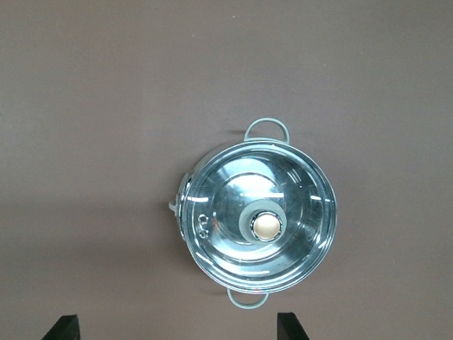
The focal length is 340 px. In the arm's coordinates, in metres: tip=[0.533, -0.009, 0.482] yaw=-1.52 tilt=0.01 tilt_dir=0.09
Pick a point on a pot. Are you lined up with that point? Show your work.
Pot: pixel (253, 207)
Spot straight below the gripper: (192, 211)
Offset right in the image: about 0.091 m
Offset up in the image: about 0.011 m
Image right, in the arm's axes = (cos(yaw), sin(yaw)) = (cos(-1.52), sin(-1.52)) = (0.051, -0.999)
Image up, in the arm's axes = (-sin(yaw), cos(yaw)) = (0.999, 0.051)
Move = offset right * image right + offset up * image up = 0.091 * (0.051, -0.999) + 0.011 * (0.999, 0.051) = (0.016, -0.090) m
Target = tip + move = (0.533, -0.009) + (0.016, -0.090) = (0.549, -0.099) m
Distance to move = sqrt(0.016^2 + (-0.090)^2) = 0.091 m
Lined up (within 0.02 m)? 0.091 >= 0.02, so no
